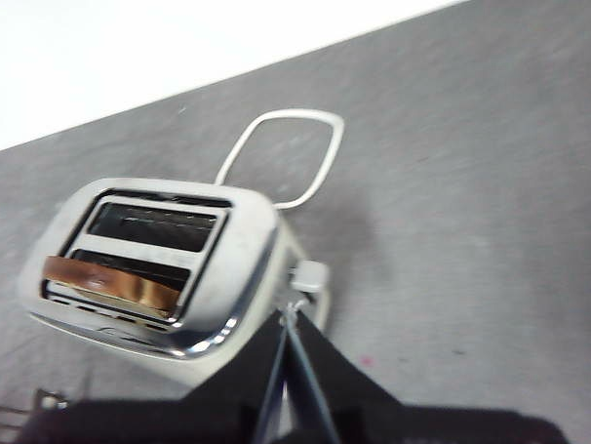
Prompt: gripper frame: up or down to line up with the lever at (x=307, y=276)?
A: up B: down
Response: B: down

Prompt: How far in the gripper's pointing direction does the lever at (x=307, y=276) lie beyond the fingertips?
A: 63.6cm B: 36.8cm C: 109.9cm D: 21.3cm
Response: D: 21.3cm

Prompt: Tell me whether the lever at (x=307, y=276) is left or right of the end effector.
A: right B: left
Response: A: right

